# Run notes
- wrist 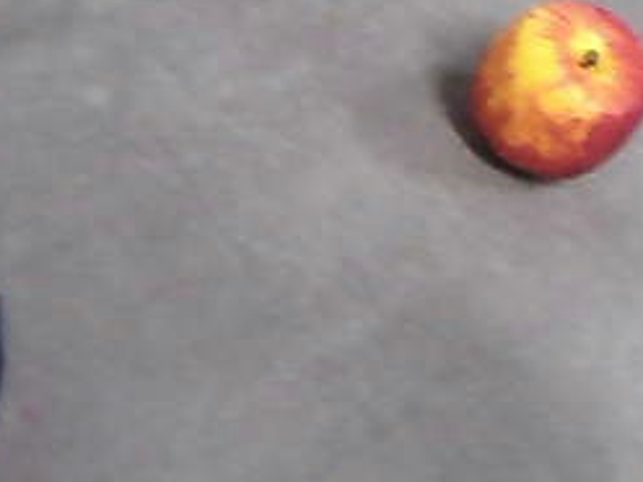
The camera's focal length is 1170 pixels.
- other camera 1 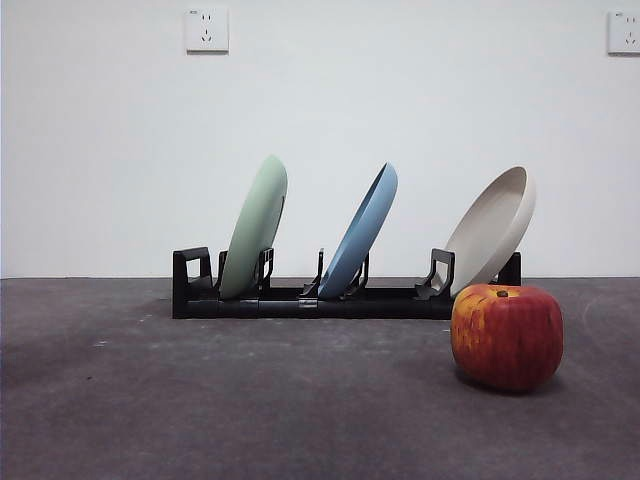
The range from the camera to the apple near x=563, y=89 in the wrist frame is 0.46m.
